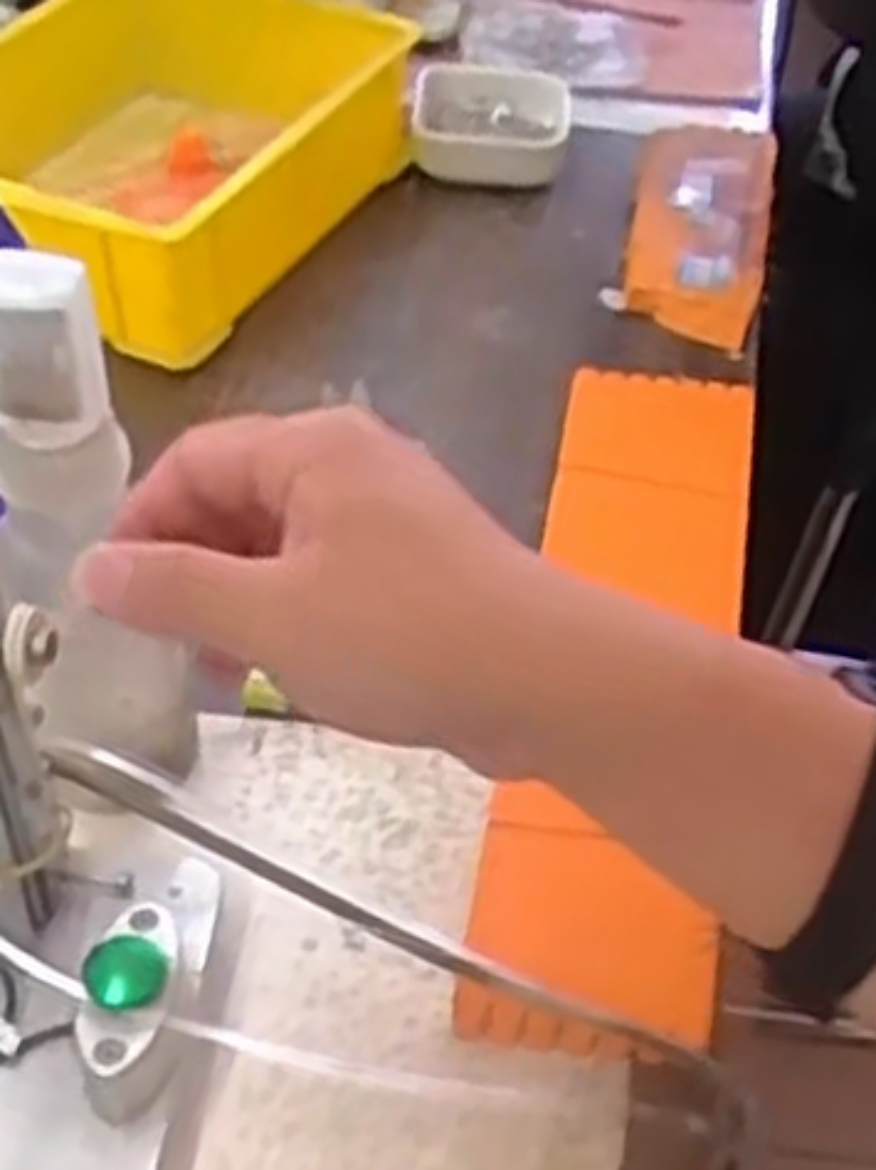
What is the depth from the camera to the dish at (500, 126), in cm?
89.4
